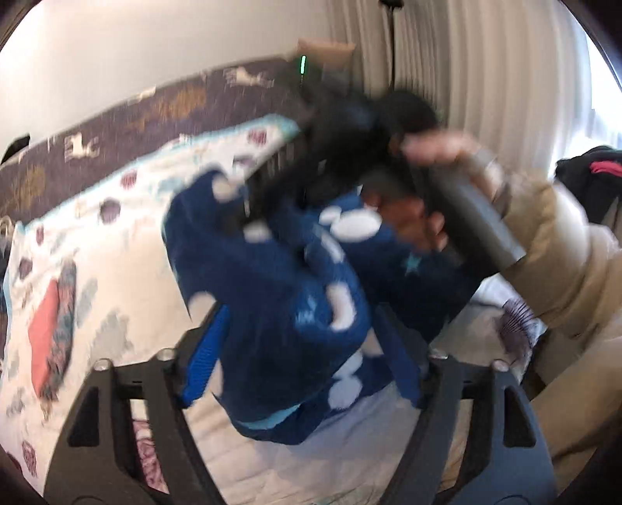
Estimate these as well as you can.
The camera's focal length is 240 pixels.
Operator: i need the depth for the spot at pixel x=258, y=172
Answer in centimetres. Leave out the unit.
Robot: 13.6
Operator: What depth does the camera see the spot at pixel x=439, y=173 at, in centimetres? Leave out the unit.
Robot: 12.3
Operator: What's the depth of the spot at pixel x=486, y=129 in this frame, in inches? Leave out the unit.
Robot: 31.9
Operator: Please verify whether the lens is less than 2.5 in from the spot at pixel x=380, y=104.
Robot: Nope
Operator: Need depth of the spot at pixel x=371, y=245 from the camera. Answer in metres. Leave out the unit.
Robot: 0.255
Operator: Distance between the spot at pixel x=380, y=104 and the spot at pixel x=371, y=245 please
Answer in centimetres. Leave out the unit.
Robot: 16.7
